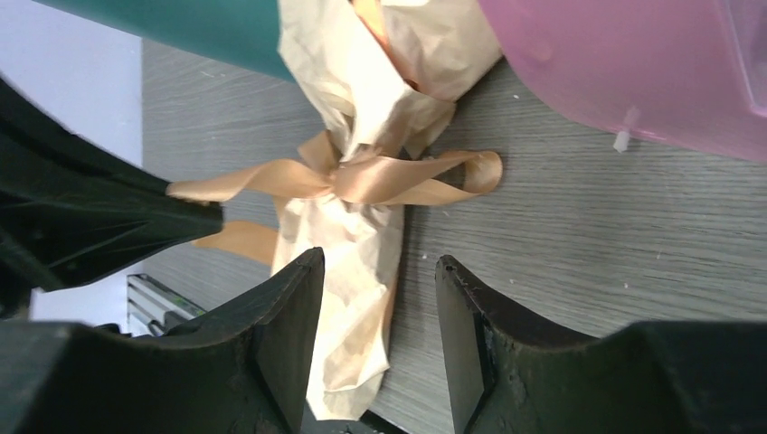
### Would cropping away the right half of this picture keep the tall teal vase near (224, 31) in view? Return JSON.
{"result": "yes"}

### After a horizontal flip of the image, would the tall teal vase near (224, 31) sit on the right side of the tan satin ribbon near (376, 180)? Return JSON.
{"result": "yes"}

